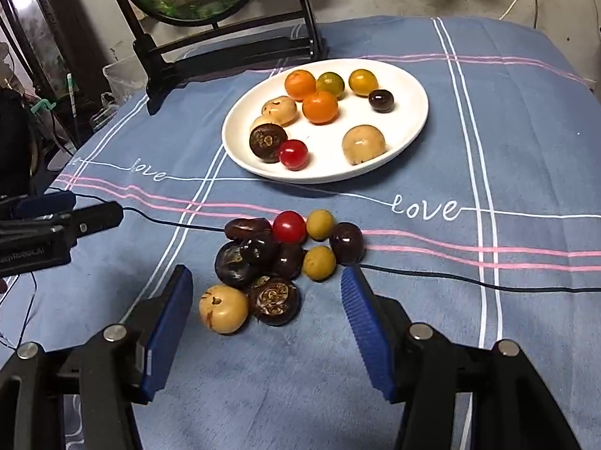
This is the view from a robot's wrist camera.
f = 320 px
To get the white plate @ [399, 125] to the dark red tomato @ [288, 227], which way does it have to go in the frame: down or up?
1. up
2. down
Answer: 2.
From the camera's view, to reach the dark red tomato @ [288, 227], which way must the white plate @ [399, 125] travel horizontally?
1. left
2. right
Answer: 1.
Select up or down. In the frame, which way is the white plate @ [399, 125] from the dark purple fruit @ [345, 239]?
1. up
2. down
Answer: 1.
Is the dark red tomato @ [288, 227] more than 48 millimeters wide?
1. Yes
2. No
Answer: 2.
